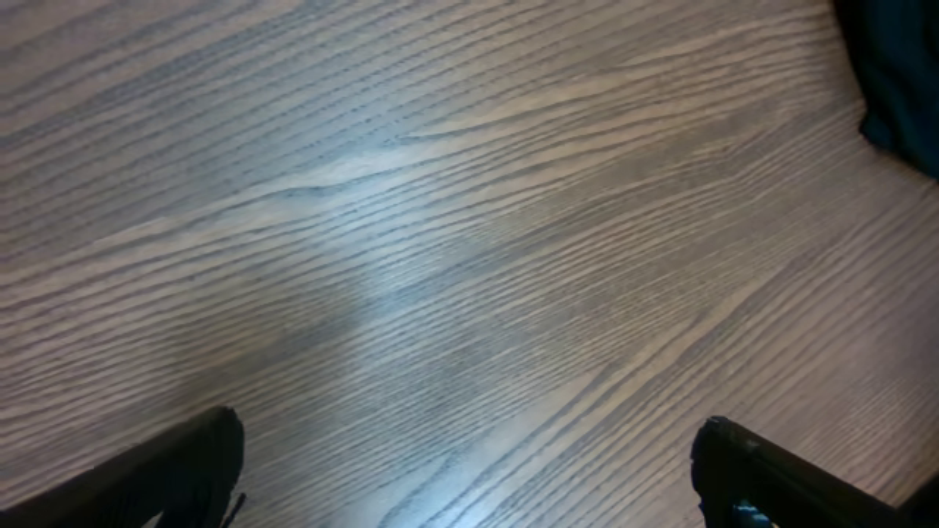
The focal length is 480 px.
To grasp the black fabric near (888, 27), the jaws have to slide right.
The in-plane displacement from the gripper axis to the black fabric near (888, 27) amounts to 0.292m right and 0.076m up.
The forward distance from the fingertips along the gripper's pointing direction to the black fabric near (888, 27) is 0.301m.
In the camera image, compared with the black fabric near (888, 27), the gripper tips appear lower.
